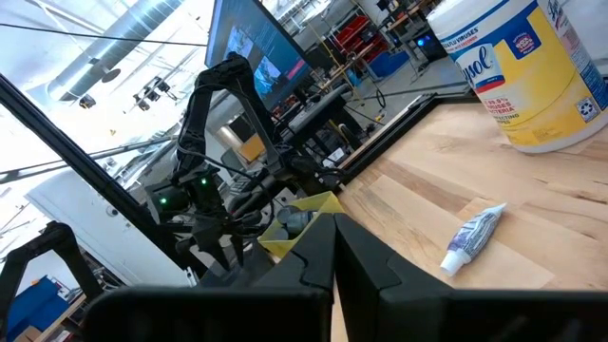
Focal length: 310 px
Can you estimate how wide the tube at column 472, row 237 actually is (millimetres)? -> 28
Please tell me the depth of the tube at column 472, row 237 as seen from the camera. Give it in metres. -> 0.323
